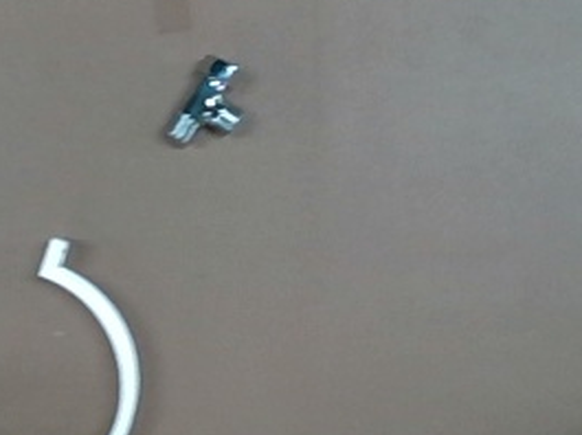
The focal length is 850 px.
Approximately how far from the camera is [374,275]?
56.5 centimetres

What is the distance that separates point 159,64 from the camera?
54.5cm

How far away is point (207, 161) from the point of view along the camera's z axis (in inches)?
21.67

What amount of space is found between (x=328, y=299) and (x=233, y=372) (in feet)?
0.25

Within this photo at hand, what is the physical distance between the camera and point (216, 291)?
0.55 m

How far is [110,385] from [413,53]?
0.29 metres

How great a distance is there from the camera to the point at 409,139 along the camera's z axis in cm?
56.5

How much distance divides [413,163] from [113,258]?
0.670ft

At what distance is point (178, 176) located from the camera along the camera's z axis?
549mm

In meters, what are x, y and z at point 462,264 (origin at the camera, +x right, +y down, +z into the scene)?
(0.108, 0.030, 0.572)

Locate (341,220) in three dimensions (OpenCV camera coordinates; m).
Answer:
(0.031, 0.002, 0.562)

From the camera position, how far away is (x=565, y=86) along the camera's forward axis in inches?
22.69

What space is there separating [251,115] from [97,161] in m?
0.10

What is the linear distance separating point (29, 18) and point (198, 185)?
0.15 metres

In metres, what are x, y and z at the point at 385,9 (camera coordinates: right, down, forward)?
(0.059, -0.135, 0.561)

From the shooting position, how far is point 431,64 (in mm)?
566

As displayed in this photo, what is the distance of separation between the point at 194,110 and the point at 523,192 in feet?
0.72

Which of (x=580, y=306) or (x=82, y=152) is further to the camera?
(x=580, y=306)

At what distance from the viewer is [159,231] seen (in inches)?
21.58

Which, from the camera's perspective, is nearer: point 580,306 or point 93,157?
point 93,157
